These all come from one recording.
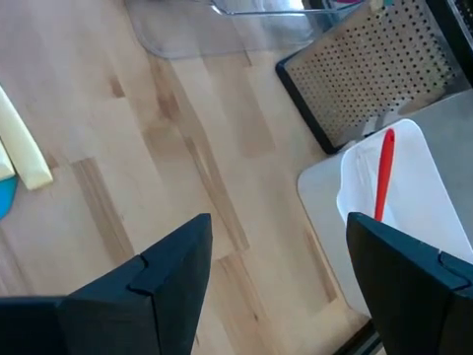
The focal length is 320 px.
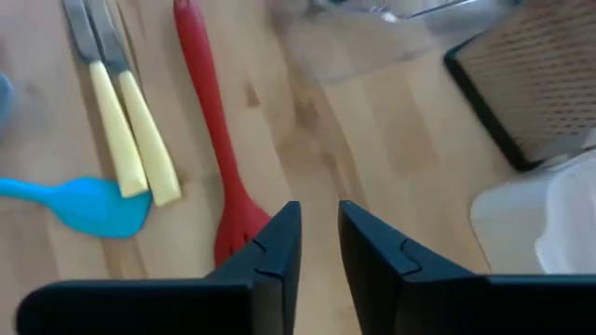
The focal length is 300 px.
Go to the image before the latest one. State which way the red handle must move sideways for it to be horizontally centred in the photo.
left
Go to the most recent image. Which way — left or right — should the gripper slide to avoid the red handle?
right
